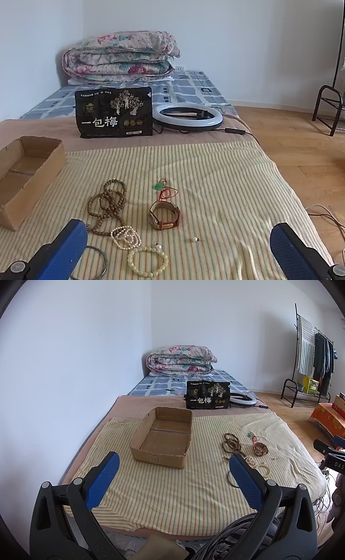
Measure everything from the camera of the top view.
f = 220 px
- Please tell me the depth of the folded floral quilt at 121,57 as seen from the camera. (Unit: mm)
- ~1291 millimetres.
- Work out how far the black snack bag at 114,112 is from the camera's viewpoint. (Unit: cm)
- ~64.2 centimetres.
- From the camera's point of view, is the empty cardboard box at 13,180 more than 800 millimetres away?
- No.
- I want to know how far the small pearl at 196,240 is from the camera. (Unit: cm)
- ~33.8 centimetres.
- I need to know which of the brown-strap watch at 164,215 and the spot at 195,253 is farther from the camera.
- The brown-strap watch at 164,215.
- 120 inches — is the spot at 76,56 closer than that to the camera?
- Yes.
